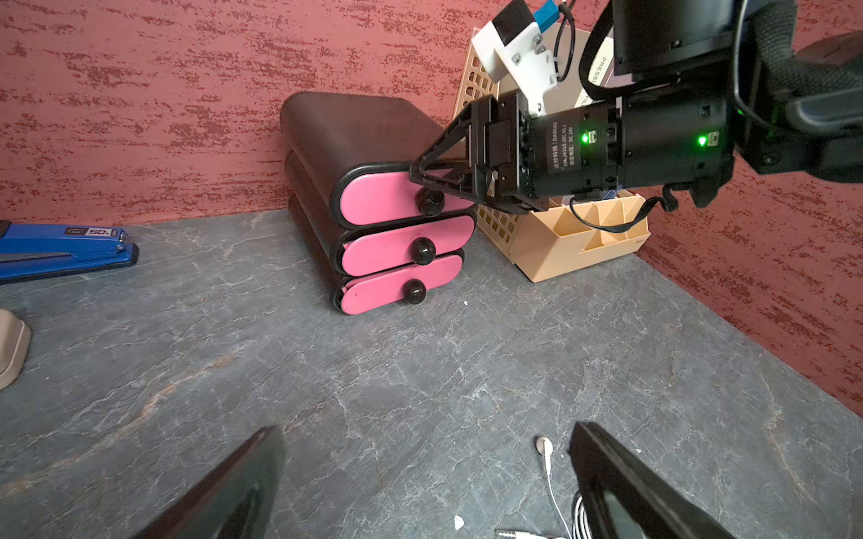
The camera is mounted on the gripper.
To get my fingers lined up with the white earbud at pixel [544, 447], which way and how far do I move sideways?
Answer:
4.6in to the right.
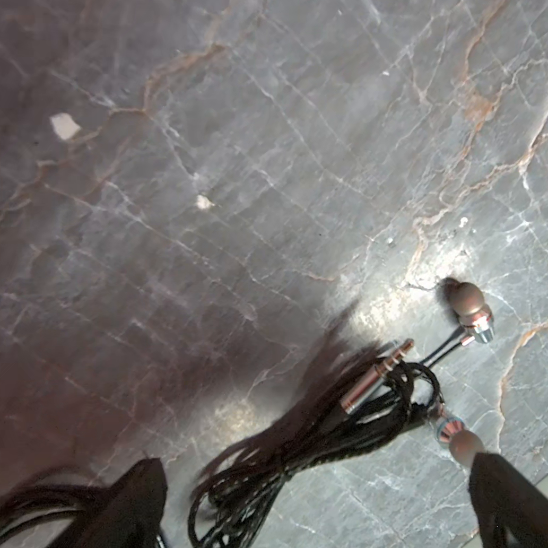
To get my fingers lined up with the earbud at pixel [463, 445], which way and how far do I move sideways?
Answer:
2.1in to the right.
